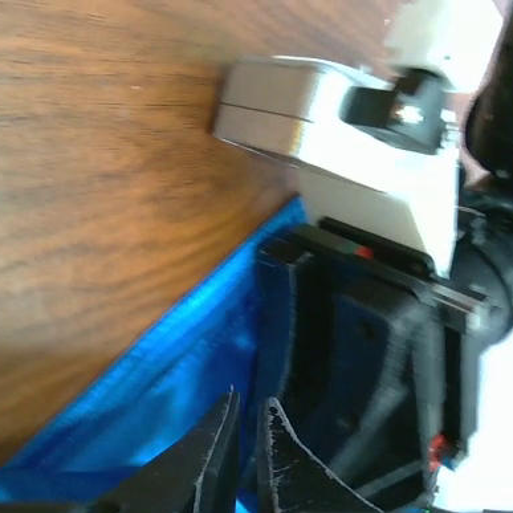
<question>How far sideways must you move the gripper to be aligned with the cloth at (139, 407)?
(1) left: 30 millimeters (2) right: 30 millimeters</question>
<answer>1</answer>
